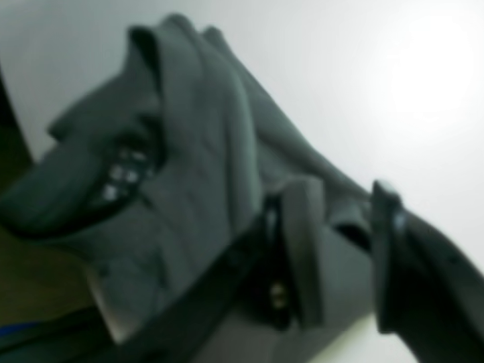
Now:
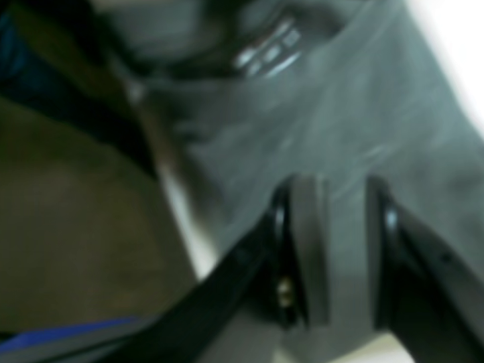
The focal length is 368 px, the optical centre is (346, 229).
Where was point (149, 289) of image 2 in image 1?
[69, 281]
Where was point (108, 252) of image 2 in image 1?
[19, 244]
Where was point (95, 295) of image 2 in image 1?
[6, 290]
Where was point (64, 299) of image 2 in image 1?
out of view
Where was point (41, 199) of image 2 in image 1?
out of view
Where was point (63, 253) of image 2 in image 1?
out of view
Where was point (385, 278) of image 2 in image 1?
on the gripper
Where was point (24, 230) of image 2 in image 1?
out of view
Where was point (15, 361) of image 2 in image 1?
out of view
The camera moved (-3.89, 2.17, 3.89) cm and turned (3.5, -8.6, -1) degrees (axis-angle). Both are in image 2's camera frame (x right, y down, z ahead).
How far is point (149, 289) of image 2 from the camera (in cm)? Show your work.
In image 1: (69, 281)
Lens distortion: small
Without the rotation = (69, 281) rotated by (-3.5, 8.6, 1) degrees = (144, 294)
Parallax in x = 144 - 149 = -5 px, too small to triangulate
Depth ≈ 102.9 cm
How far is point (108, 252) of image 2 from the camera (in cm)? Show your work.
In image 1: (19, 244)
Lens distortion: small
Without the rotation = (19, 244) rotated by (-3.5, 8.6, 1) degrees = (106, 259)
Parallax in y = 259 - 252 = 7 px, too small to triangulate
Depth ≈ 105.6 cm
